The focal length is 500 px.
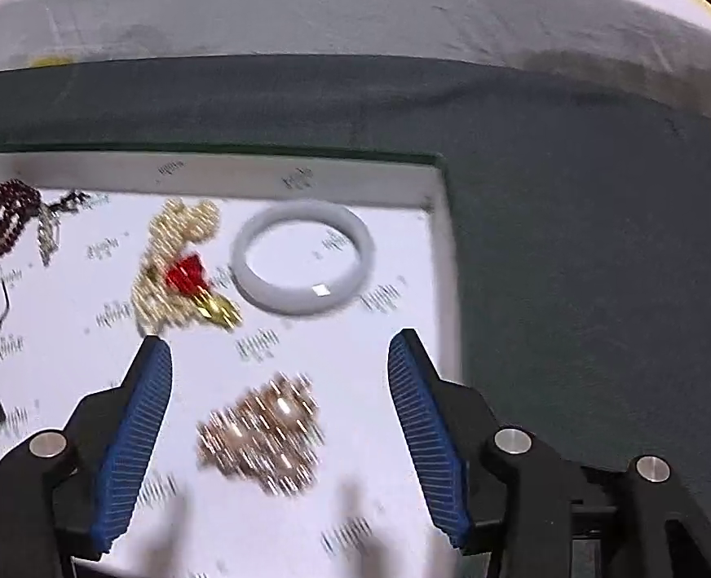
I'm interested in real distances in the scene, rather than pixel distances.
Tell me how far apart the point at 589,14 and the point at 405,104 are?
0.211 metres

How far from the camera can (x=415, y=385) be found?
10.5cm

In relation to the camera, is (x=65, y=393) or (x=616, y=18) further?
(x=616, y=18)

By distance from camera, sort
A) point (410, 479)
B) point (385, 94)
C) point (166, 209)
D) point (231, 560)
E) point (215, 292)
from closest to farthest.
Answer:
point (231, 560) → point (410, 479) → point (215, 292) → point (166, 209) → point (385, 94)

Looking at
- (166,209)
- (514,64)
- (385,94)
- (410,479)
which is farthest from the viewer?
(514,64)

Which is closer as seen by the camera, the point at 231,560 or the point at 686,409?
the point at 231,560

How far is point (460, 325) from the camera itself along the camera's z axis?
18.8cm

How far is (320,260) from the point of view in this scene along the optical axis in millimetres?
242

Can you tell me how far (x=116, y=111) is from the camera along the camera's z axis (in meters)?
0.354

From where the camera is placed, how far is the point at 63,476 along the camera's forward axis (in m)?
0.068

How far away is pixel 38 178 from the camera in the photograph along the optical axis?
0.265m

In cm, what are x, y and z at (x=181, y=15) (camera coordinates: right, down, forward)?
(-16.5, -26.6, 41.4)

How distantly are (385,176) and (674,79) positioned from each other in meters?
0.370

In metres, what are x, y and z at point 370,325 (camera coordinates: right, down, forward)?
(0.007, 0.016, 0.220)

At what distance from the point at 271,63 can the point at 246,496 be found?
1.179ft

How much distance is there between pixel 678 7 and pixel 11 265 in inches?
24.75

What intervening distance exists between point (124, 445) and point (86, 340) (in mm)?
151

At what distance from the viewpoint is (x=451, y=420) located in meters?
0.090

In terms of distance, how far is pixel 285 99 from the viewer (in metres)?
0.363

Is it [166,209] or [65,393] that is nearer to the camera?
[65,393]

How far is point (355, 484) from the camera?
0.174 metres

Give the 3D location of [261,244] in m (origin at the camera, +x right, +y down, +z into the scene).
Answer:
(-0.047, -0.022, 0.248)

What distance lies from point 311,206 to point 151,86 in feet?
0.779
